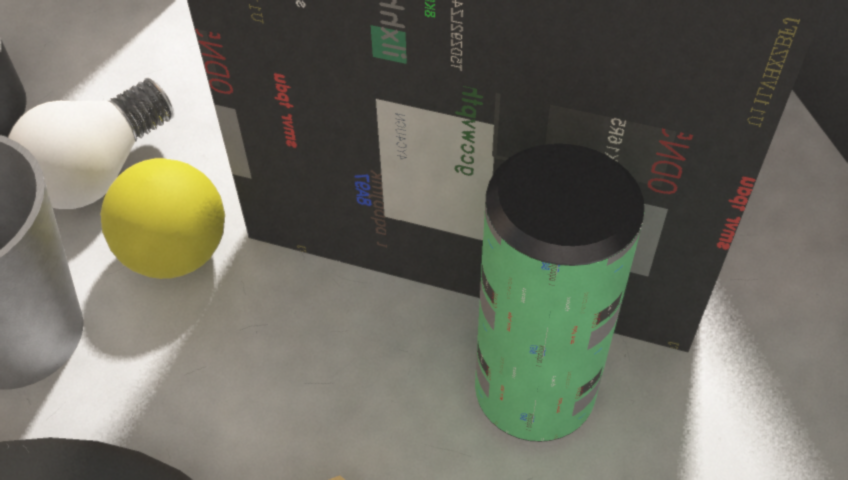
Along the camera's viewing axis, the point at x=87, y=181 is 18 in out.
Along the camera's viewing axis, the ball at x=162, y=218 is 16 in out.
Along the camera's viewing axis, the can at x=552, y=285 is 12 in out.
Along the camera's viewing axis, the bulb at x=89, y=139 is 18 in out.
Along the camera's viewing axis, the point at x=545, y=400 is 15 in out.
